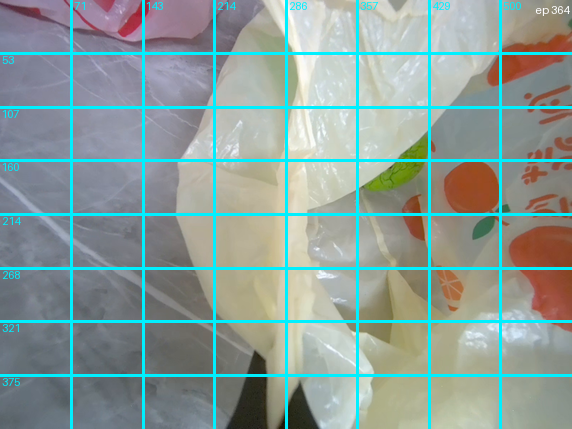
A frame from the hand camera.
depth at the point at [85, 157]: 154 millimeters.
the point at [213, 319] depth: 157 millimeters.
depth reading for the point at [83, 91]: 164 millimeters.
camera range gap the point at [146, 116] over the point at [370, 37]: 85 millimeters.
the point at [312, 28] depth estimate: 84 millimeters.
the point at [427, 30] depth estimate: 98 millimeters.
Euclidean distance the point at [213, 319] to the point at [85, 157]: 134 millimeters.
